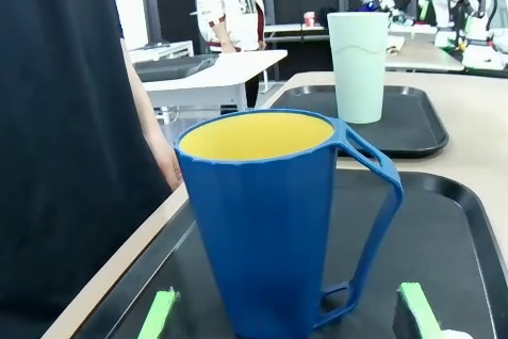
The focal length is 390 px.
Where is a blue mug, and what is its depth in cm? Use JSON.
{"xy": [274, 223], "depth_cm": 16.3}
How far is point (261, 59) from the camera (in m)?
1.287
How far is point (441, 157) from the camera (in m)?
0.430
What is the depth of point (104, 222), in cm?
37.7
